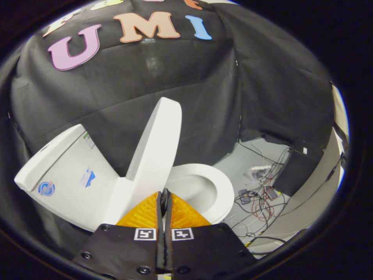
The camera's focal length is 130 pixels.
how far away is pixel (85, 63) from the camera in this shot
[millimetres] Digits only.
354

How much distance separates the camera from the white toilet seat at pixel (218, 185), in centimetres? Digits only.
40.2

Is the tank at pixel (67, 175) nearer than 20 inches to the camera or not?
Yes.

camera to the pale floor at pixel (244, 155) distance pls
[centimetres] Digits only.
110.2

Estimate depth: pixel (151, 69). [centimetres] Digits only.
55.1

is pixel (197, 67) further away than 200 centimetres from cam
No.

